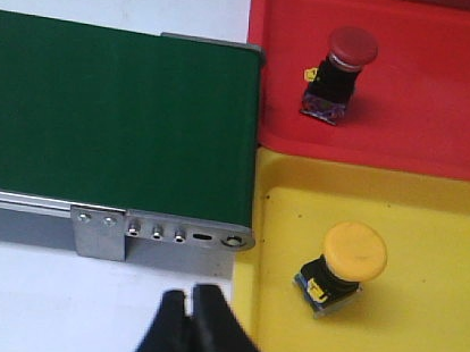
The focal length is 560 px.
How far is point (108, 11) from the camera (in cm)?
52.2
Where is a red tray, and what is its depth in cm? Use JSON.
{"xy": [454, 100], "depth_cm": 49.9}
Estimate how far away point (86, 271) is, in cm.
38.8
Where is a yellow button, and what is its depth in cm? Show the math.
Location: (353, 249)
Edge pixels: (322, 252), (386, 252)
Size in pixels = 386 − 322 = 64 px
Real size ≈ 3.7 cm
Depth = focal length × real size / size in pixels = 560 × 3.7 / 64 = 32.4 cm
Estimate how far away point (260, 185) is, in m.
0.415
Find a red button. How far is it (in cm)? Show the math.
Location: (353, 44)
Edge pixels: (330, 46), (377, 46)
Size in pixels = 377 − 330 = 47 px
Real size ≈ 3.5 cm
Depth = focal length × real size / size in pixels = 560 × 3.5 / 47 = 41.7 cm
